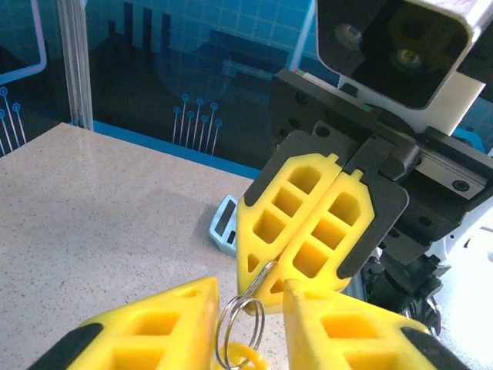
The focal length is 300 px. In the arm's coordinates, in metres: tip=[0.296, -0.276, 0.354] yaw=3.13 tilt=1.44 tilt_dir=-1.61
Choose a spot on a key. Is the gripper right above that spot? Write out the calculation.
Key: pixel (264, 275)
Spot straight below the gripper: (243, 312)
Gap right in the picture ≈ 0.006 m
Gap up in the picture ≈ 0.012 m
Picture right, in the arm's axes = (cos(yaw), sin(yaw)) = (cos(3.13), sin(3.13)) = (-1.000, 0.012)
Picture up, in the arm's axes = (-sin(yaw), cos(yaw)) = (-0.012, -1.000)
Move = gap right × picture right + gap up × picture up = 0.006 × (-1.000, 0.012) + 0.012 × (-0.012, -1.000) = (-0.006, -0.012) m
New position = tip + move = (0.296, -0.276) + (-0.006, -0.012) = (0.290, -0.288) m
Length of the move = √((-0.006)² + (-0.012)²) = 0.013 m
Lined up (within 0.02 m)? 0.013 < 0.02, so yes
